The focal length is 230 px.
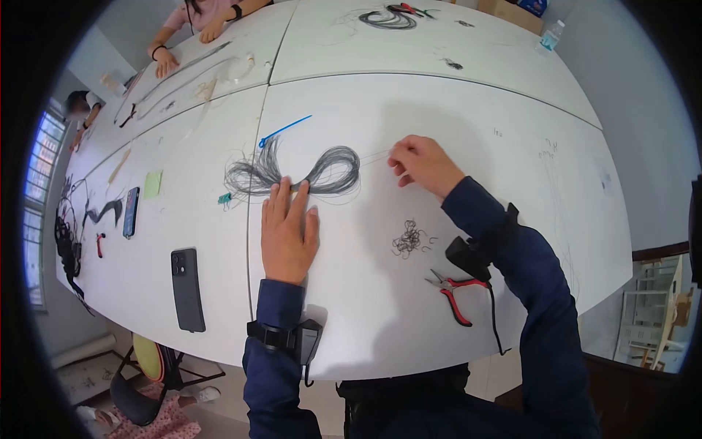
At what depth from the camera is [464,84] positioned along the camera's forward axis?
0.41 m

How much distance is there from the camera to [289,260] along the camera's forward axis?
298 mm

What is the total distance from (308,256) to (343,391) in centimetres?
43.0

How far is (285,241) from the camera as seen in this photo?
304 mm

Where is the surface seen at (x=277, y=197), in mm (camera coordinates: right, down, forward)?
(-141, -54, 334)

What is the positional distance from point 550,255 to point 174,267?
645mm

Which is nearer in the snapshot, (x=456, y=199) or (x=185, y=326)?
(x=456, y=199)

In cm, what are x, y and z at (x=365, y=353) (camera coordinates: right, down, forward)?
(-0.1, 19.9, 32.7)

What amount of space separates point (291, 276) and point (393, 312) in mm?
163

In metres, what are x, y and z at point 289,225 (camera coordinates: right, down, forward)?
(-0.110, -0.008, 0.313)

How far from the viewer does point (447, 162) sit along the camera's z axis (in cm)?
26.5

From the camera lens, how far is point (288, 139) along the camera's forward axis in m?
0.38

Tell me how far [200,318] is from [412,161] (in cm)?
45.2

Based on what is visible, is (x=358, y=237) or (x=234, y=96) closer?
(x=358, y=237)

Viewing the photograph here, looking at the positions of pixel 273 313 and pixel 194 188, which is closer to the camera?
pixel 273 313

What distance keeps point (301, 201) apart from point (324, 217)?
45mm

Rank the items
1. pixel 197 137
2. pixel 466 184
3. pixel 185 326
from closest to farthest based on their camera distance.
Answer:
pixel 466 184
pixel 185 326
pixel 197 137

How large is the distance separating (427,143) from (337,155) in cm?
15.8

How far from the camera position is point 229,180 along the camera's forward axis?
0.36 metres

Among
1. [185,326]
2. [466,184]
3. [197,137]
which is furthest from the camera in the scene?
[197,137]

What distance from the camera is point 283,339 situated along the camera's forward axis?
0.28 metres

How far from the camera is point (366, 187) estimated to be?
14.22 inches

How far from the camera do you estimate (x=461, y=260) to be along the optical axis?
26.8cm
